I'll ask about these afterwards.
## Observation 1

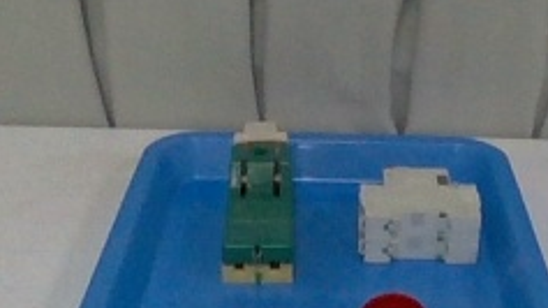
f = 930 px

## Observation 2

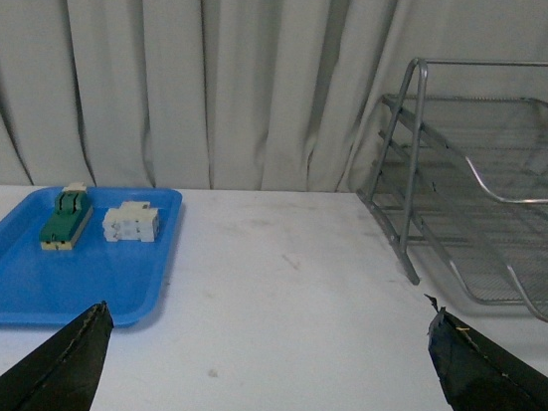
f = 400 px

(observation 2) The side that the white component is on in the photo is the left.
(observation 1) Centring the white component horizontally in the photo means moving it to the left.
